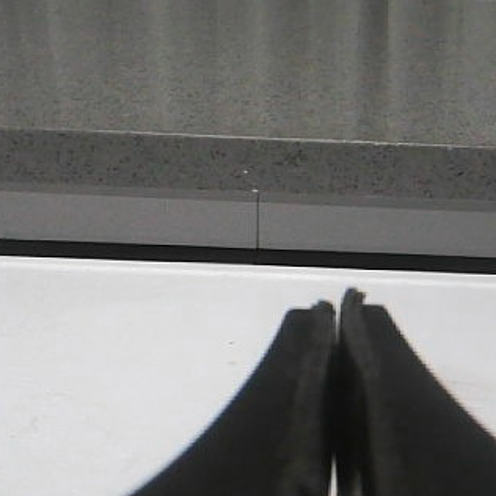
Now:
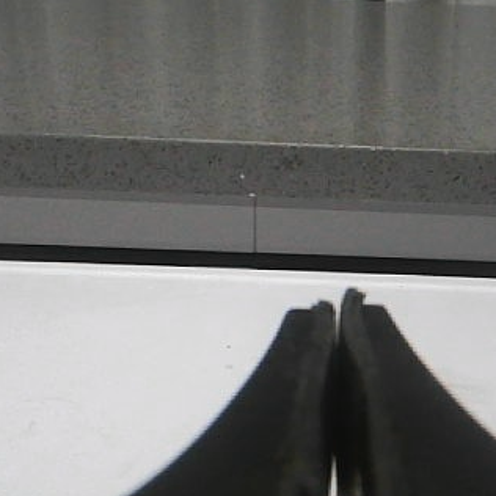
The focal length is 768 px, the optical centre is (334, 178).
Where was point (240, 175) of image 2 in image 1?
[244, 170]
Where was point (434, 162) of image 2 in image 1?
[437, 158]
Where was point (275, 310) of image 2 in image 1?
[276, 308]
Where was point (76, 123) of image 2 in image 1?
[78, 118]
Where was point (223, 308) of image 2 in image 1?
[226, 304]
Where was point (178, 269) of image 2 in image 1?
[180, 264]
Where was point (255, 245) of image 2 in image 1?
[258, 241]
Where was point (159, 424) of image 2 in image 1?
[161, 420]
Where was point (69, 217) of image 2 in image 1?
[72, 212]
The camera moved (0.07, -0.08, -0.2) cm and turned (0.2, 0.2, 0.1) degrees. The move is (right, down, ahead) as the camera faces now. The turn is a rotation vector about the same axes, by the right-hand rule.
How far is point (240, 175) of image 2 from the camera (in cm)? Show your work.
In image 1: (244, 170)
Lens distortion: small
Corrected for the turn = (244, 170) rotated by (-0.2, -0.2, -0.1) degrees = (241, 173)
Disparity in y = 173 − 175 = -2 px, too small to triangulate
Estimated depth ≈ 51.7 cm
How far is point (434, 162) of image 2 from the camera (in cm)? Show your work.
In image 1: (437, 158)
Lens distortion: small
Corrected for the turn = (437, 158) rotated by (-0.2, -0.2, -0.1) degrees = (434, 161)
Disparity in y = 161 − 162 = -1 px, too small to triangulate
Estimated depth ≈ 50.9 cm
